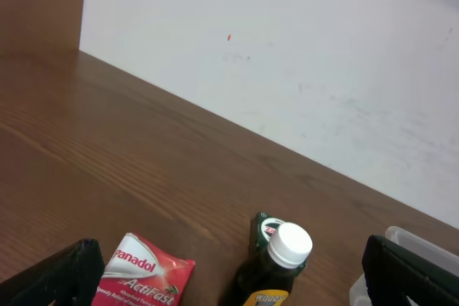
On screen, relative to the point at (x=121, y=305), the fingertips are higher.
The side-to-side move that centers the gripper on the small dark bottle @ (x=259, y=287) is 27 mm right.
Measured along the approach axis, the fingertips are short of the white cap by 82 mm.
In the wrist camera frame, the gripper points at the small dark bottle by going down.
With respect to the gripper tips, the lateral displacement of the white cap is 48 mm right.
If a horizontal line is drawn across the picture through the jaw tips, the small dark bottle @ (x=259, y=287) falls below it.
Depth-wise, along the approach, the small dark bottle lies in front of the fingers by 78 mm.
